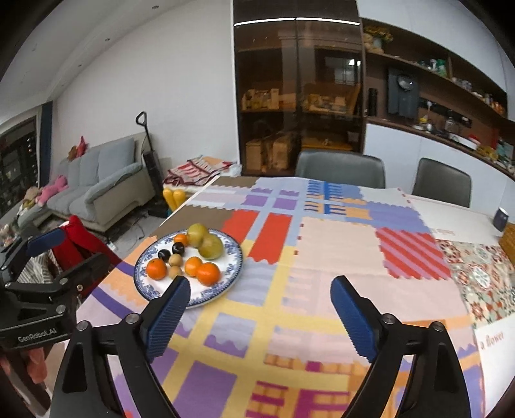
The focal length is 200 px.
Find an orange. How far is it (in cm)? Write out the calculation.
Location: (208, 273)
Edges: (202, 264), (214, 284)
Size in the image = √((214 − 202)² + (284 − 264)²) = 23 px
Actual size ≈ 3.7 cm
Depth = focal length × actual size / size in the image = 200 × 3.7 / 23 = 32.2 cm
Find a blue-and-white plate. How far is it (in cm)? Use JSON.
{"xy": [229, 264], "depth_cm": 35.2}
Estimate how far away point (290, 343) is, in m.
0.231
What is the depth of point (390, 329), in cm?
6.1
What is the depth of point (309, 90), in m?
1.188
